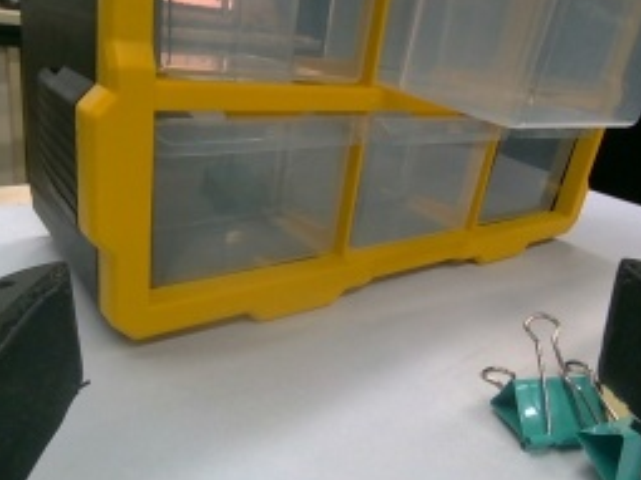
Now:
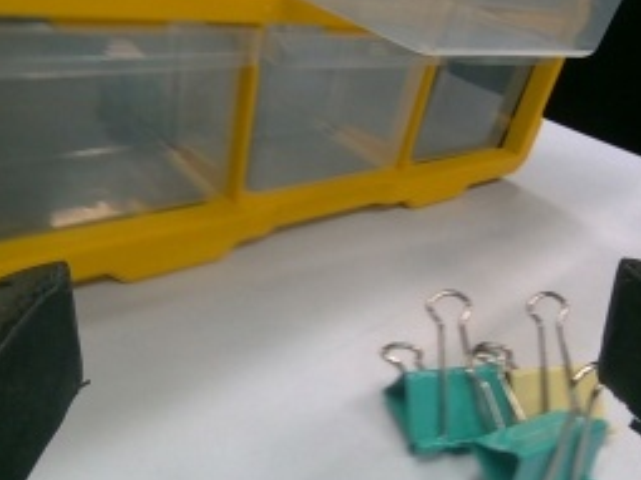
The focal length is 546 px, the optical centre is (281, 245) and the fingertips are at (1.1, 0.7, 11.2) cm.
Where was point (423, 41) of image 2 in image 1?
[500, 117]
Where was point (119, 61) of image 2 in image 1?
[271, 142]
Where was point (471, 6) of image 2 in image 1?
[529, 91]
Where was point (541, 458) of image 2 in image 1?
out of view
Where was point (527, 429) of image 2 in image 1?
[624, 422]
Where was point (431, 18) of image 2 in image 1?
[499, 101]
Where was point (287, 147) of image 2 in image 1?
[374, 213]
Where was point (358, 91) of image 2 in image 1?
[424, 169]
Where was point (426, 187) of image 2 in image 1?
[491, 245]
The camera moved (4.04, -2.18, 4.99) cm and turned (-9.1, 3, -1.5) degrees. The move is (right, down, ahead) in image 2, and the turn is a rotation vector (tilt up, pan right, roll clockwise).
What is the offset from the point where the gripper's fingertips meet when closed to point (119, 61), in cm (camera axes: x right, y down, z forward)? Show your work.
In image 1: (271, 142)
Lens distortion: small
With the camera's turn undone = (271, 142) rotated by (9.1, -3, 1.5) degrees = (245, 48)
Parallax in x = 245 - 119 = 126 px
Pixels from centre = 245 - 281 = -36 px
Depth = (focal length * move right - pixels from centre * move ahead) / parallax = (546 * 4.04 - (-36) * 4.99) / 126 = (2205.84 - (-179.64)) / 126 = 2385.48 / 126 = 18.9 cm
Right of the camera = (x - centre x) * depth / focal length = (119 - 281) * 18.9 / 546 = -5.6 cm
Down from the camera = (y - centre y) * depth / focal length = (61 - 245) * 18.9 / 546 = -6.4 cm
From the fingertips = (right, down, depth) - fingertips = (-5.6, -6.4, 18.9) - (1.1, 0.7, 11.2) = (-6.7, -7.1, 7.7) cm
Would the fingertips close on that exact spot? no
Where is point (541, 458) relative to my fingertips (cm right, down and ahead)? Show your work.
In image 1: out of view, so can't triangulate
Depth by eye ≈ 16.5 cm
Right of the camera = (x - centre x) * depth / focal length = (541 - 281) * 16.5 / 546 = 7.9 cm
Down from the camera = (y - centre y) * depth / focal length = (458 - 245) * 16.5 / 546 = 6.4 cm
From the fingertips = (right, down, depth) - fingertips = (7.9, 6.4, 16.5) - (1.1, 0.7, 11.2) = (6.8, 5.7, 5.3) cm
Would the fingertips close on that exact spot? no
